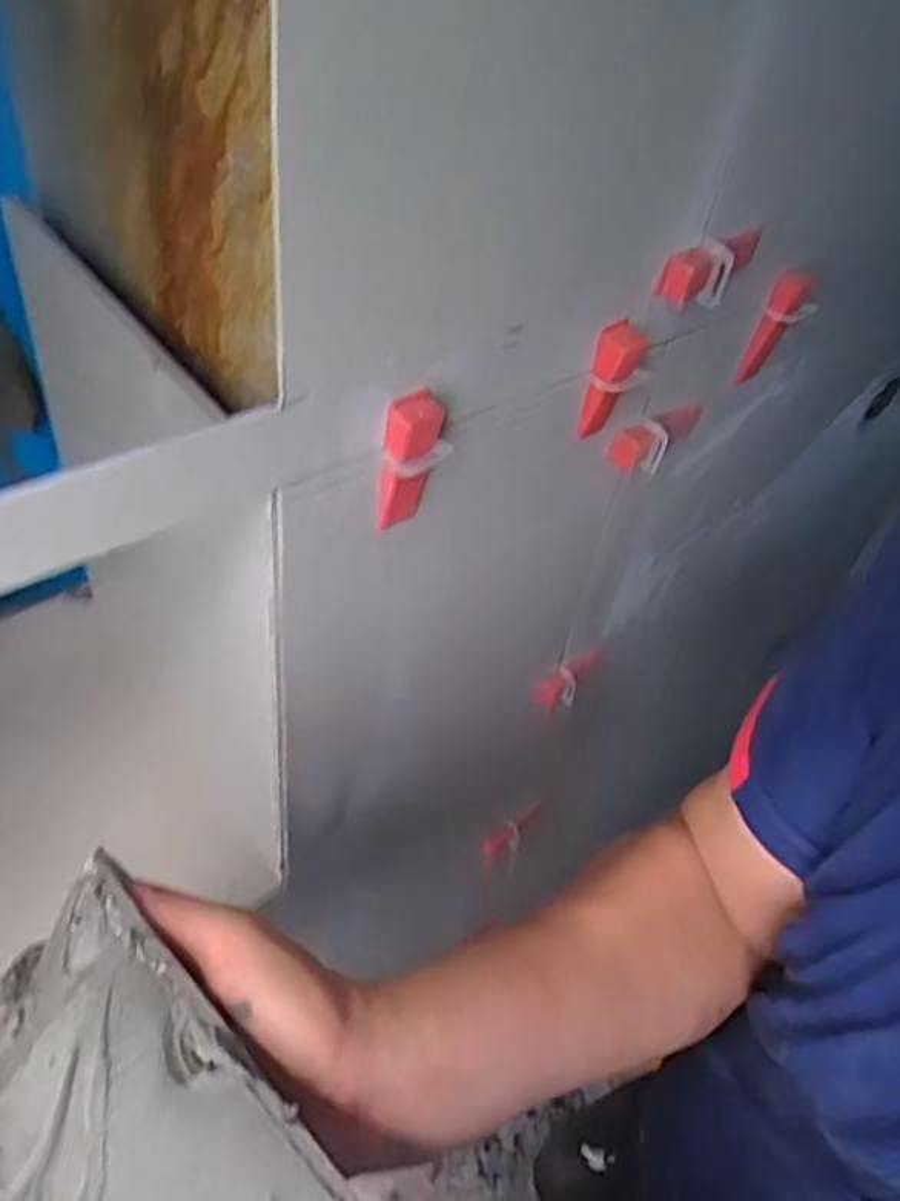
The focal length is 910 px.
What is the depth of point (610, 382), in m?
0.463
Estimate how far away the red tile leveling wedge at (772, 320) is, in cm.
55.7
